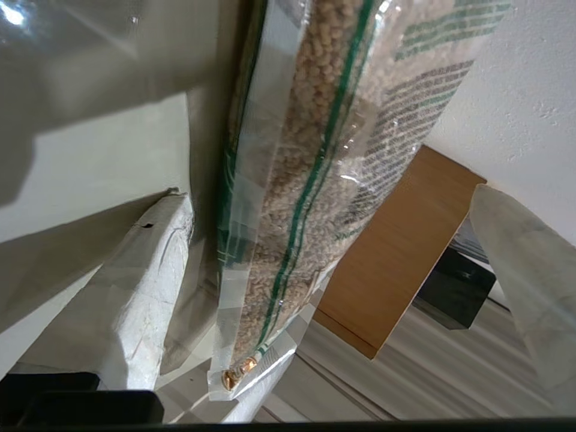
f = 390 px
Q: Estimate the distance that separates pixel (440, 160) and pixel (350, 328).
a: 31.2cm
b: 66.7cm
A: a
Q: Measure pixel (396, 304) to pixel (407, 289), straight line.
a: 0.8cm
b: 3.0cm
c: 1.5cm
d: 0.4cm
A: b
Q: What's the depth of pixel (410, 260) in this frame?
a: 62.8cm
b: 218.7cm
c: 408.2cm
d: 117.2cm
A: a
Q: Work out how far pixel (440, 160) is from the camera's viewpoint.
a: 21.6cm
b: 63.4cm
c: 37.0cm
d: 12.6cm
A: b
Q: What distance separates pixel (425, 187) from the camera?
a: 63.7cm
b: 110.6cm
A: a
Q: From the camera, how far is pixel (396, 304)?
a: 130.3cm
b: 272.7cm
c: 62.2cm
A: c
